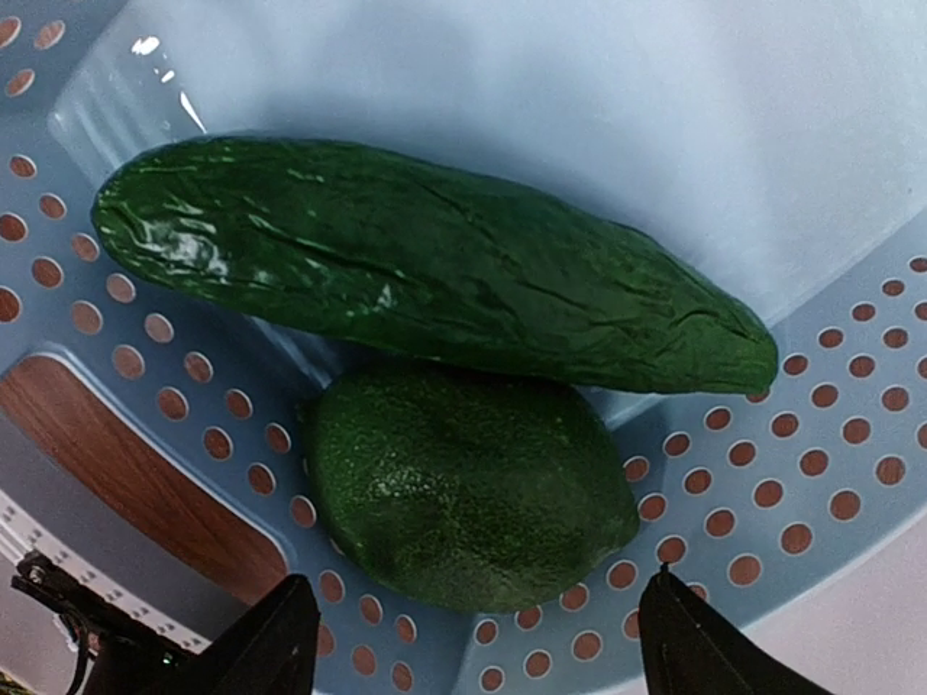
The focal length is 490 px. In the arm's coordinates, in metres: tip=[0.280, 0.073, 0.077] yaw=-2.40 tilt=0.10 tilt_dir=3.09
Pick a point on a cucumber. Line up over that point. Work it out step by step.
Cucumber: pixel (355, 242)
Spot straight below the gripper: (475, 573)
Gap right in the picture ≈ -0.019 m
Gap up in the picture ≈ 0.068 m
Picture right, in the arm's axes = (cos(yaw), sin(yaw)) = (cos(-2.40), sin(-2.40)) = (-0.737, -0.675)
Picture up, in the arm's axes = (-sin(yaw), cos(yaw)) = (0.675, -0.737)
Move = gap right × picture right + gap up × picture up = -0.019 × (-0.737, -0.675) + 0.068 × (0.675, -0.737) = (0.060, -0.037) m
Goal = tip + move = (0.280, 0.073) + (0.060, -0.037) = (0.340, 0.036) m
Length of the move = √(0.060² + (-0.037)²) = 0.070 m
Lined up already (within 0.02 m)? 0.070 ≥ 0.02, so no
